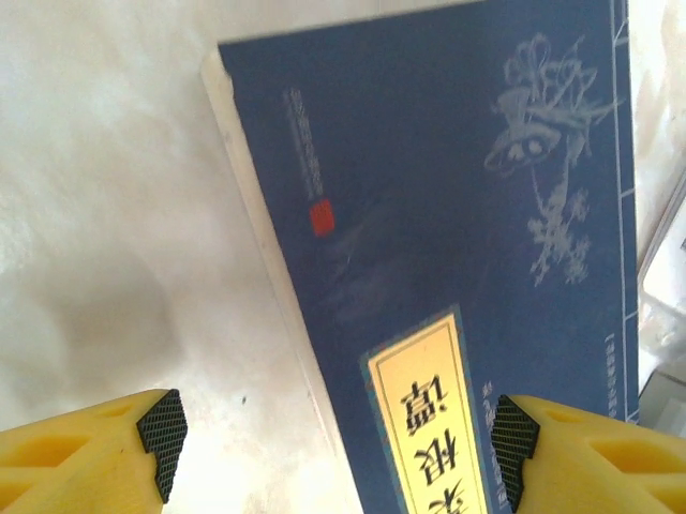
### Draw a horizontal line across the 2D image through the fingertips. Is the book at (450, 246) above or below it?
above

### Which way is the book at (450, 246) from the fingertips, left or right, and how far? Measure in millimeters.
right: 31 mm

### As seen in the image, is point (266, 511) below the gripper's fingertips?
yes

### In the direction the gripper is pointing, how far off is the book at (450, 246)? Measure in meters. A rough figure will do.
0.04 m

